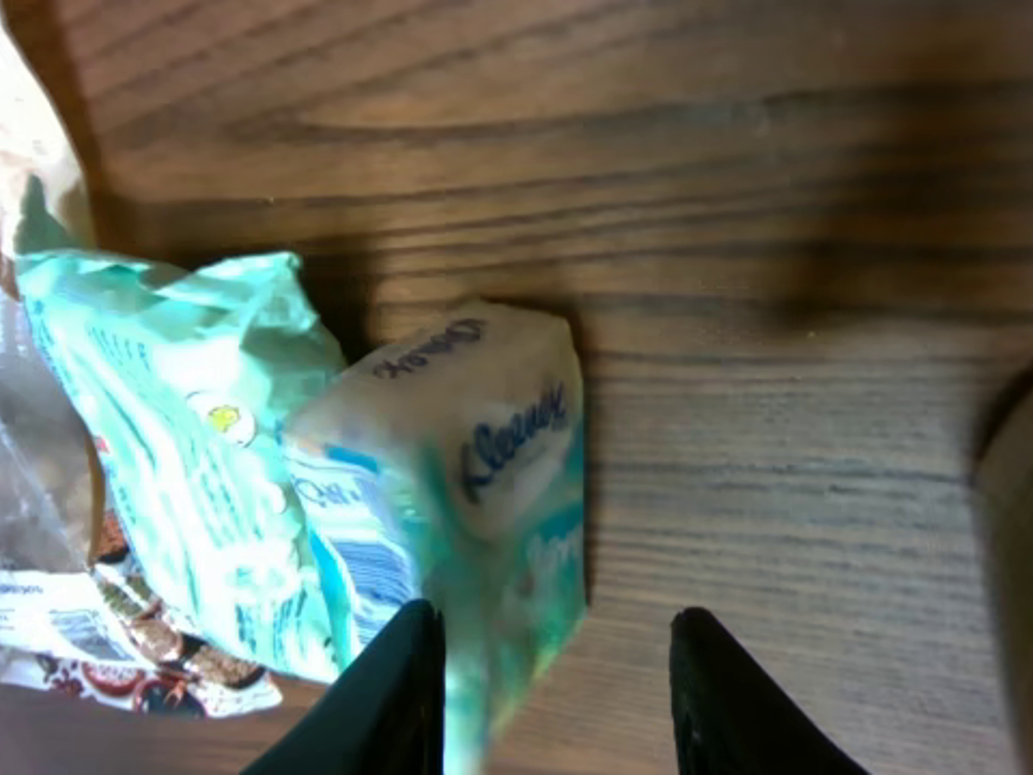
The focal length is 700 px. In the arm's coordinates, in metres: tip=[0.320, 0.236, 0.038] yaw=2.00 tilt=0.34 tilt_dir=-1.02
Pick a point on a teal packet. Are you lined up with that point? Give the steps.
Teal packet: at (192, 354)
Spot straight below the gripper: (659, 462)
Gap right in the picture: about -0.070 m
Gap up in the picture: about 0.027 m
Picture right, in the arm's axes = (cos(yaw), sin(yaw)) = (cos(2.00), sin(2.00)) = (-0.416, 0.909)
Picture up, in the arm's axes = (-sin(yaw), cos(yaw)) = (-0.909, -0.416)
Move = gap right * picture right + gap up * picture up = -0.070 * (-0.416, 0.909) + 0.027 * (-0.909, -0.416) = (0.005, -0.075) m
New position = tip + move = (0.320, 0.236) + (0.005, -0.075) = (0.325, 0.161) m
Length of the move = sqrt(0.005^2 + (-0.075)^2) = 0.075 m
Lined up (within 0.02 m)? 0.075 >= 0.02, so no
